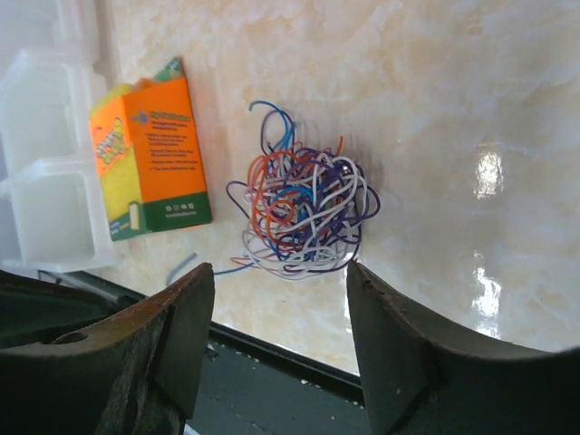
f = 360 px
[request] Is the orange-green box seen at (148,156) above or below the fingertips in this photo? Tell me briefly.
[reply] The orange-green box seen at (148,156) appears above the fingertips in the photo.
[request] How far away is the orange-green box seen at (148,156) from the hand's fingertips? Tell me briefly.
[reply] About 193 mm from the orange-green box.
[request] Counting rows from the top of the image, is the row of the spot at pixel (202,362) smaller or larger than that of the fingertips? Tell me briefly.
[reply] The row number is larger for the spot at pixel (202,362).
